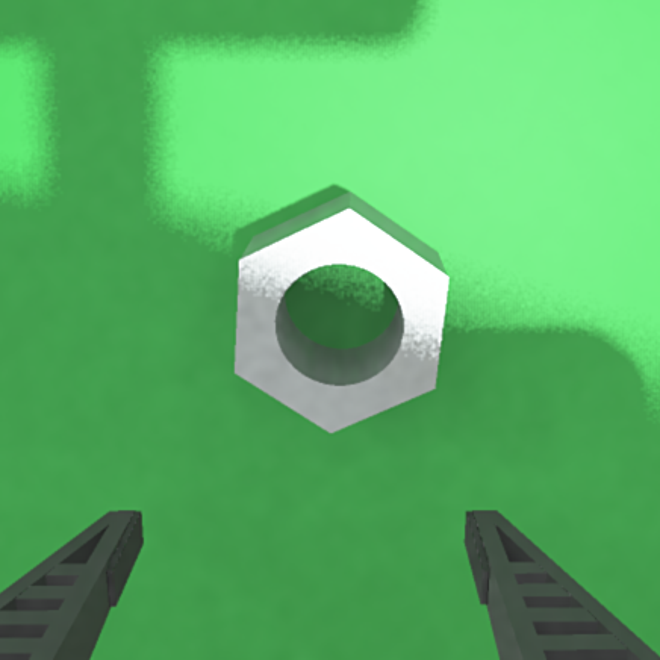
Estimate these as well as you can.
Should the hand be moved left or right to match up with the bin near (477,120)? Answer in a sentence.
To bring the tool in line with the bin near (477,120), nudge it right.
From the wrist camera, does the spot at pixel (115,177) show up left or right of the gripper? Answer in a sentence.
The spot at pixel (115,177) is positioned to the gripper's left.
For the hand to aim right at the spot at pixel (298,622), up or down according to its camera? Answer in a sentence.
To face the spot at pixel (298,622) head-on, the arm should shift in its camera frame down.
